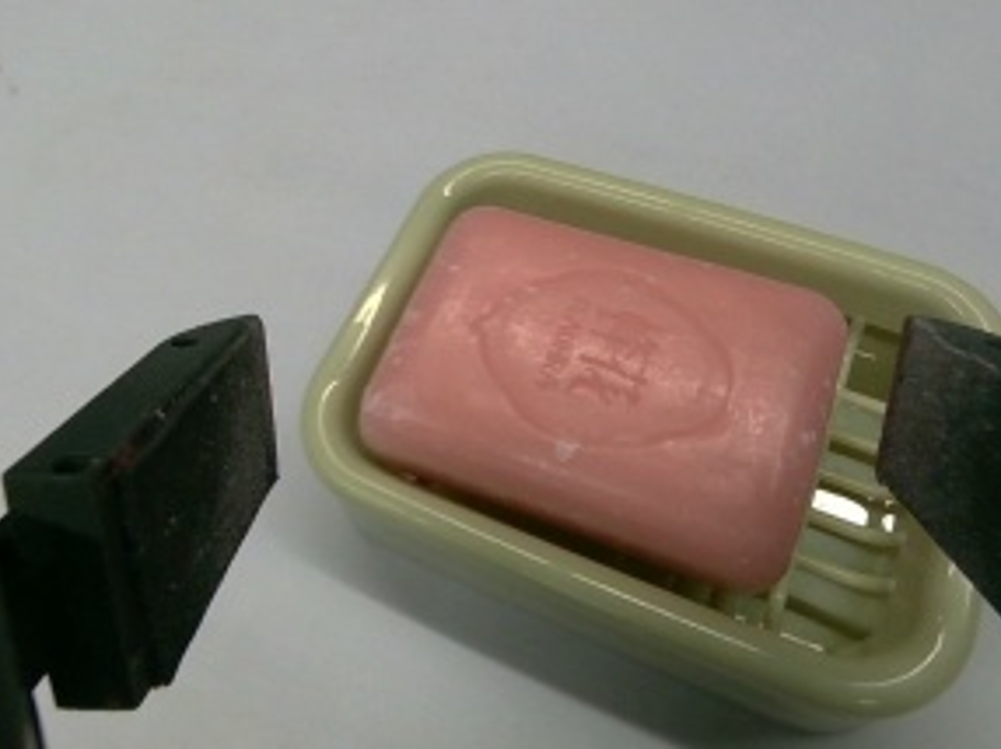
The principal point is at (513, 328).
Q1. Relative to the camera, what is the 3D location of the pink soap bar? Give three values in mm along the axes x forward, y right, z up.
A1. 128, 15, -10

